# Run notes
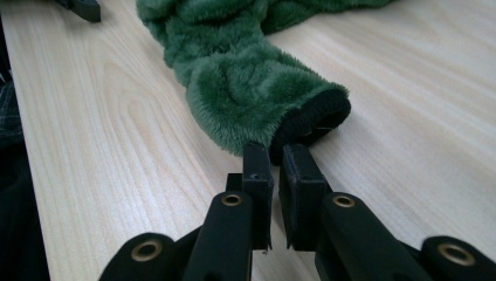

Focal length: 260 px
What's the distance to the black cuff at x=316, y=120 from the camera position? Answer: 9.4 centimetres
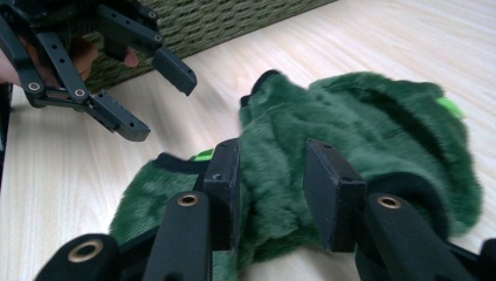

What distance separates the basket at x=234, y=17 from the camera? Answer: 31.8 centimetres
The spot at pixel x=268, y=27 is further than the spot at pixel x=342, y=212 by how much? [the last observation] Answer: 27.1 centimetres
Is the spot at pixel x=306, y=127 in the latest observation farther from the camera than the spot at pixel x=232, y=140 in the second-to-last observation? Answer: yes
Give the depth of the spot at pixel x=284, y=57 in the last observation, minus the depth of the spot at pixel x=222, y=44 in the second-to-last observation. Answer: 15.8 centimetres
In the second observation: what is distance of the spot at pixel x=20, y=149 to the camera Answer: 25.9 centimetres
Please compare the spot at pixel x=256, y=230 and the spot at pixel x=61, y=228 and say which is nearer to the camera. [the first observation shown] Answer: the spot at pixel x=256, y=230
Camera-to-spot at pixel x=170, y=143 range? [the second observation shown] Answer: 23.9 centimetres
